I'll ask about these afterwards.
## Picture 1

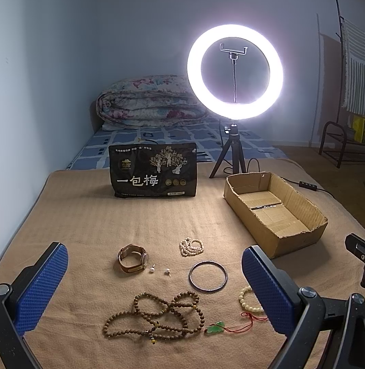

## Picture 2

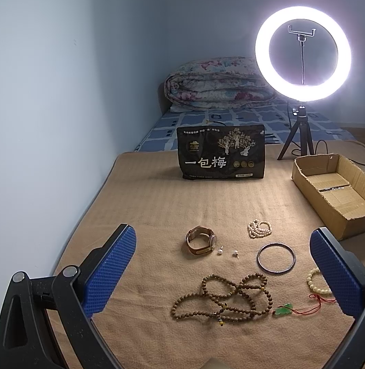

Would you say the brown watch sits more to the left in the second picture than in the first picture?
no

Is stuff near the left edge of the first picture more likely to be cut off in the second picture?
no

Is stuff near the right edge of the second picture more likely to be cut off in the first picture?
no

